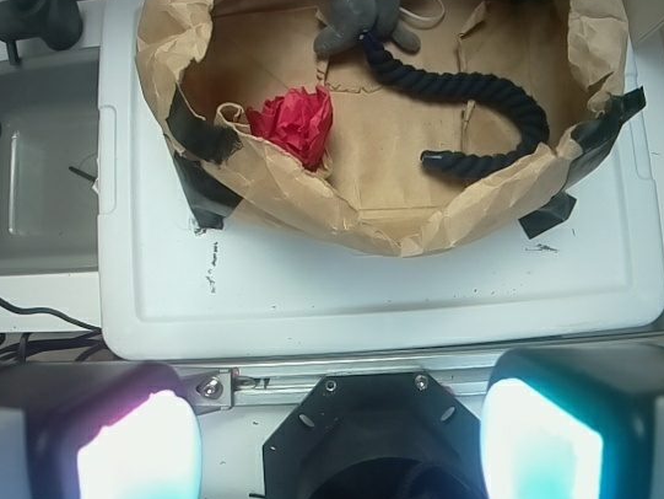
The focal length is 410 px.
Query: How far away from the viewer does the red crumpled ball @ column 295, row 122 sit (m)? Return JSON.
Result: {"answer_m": 0.248}
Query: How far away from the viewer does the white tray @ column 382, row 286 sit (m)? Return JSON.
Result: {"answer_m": 0.288}
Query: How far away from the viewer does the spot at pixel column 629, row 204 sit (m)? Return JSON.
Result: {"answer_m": 0.293}
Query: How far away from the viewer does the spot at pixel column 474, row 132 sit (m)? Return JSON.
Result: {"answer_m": 0.293}
